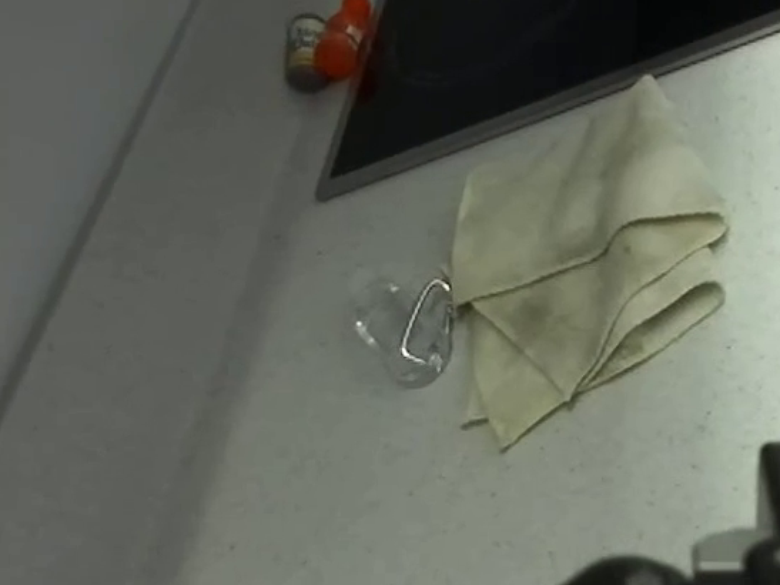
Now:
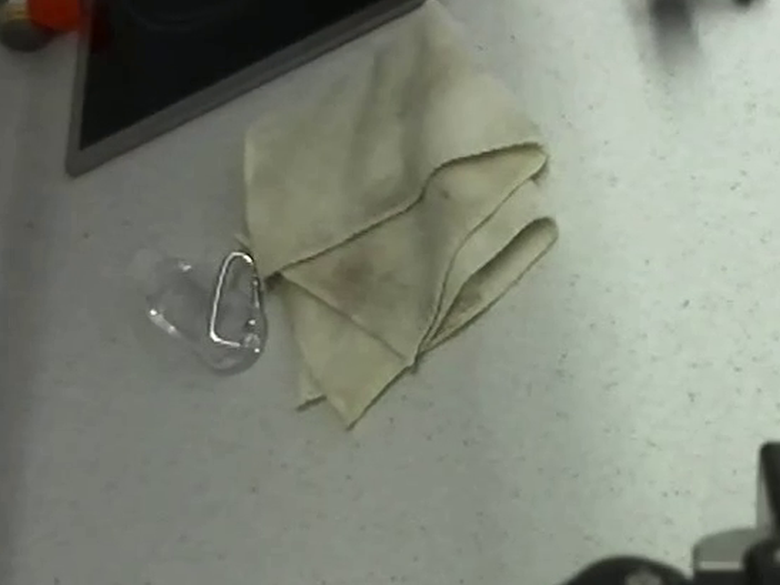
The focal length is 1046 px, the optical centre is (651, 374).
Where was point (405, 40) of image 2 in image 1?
[619, 111]
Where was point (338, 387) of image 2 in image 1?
[500, 412]
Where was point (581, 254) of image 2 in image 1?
[741, 321]
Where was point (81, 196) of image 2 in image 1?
[324, 218]
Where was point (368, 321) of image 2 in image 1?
[538, 356]
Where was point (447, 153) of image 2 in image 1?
[635, 213]
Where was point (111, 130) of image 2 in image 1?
[360, 165]
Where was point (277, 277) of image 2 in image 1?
[467, 306]
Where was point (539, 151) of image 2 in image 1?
[720, 222]
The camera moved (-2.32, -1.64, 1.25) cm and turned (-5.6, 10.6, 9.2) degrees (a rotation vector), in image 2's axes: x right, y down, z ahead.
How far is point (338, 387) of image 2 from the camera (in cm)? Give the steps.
In image 1: (500, 412)
Lens distortion: small
Corrected for the turn = (500, 412) rotated by (5.6, -10.6, -9.2) degrees = (295, 350)
Disparity in x = 295 - 338 = -43 px
Pixels from centre = 295 - 651 = -356 px
Depth = (focal length * move right - pixels from centre * move ahead) / disparity = (1046 * (-2.32) - (-356) * 1.25) / (-43) = (-2426.72 - (-445)) / (-43) = -1981.72 / (-43) = 46.1 cm
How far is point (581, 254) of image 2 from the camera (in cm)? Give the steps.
In image 1: (741, 321)
Lens distortion: small
Corrected for the turn = (741, 321) rotated by (5.6, -10.6, -9.2) degrees = (529, 219)
Disparity in x = 529 - 581 = -52 px
Pixels from centre = 529 - 651 = -122 px
Depth = (focal length * move right - pixels from centre * move ahead) / disparity = (1046 * (-2.32) - (-122) * 1.25) / (-52) = (-2426.72 - (-152.5)) / (-52) = -2274.22 / (-52) = 43.7 cm
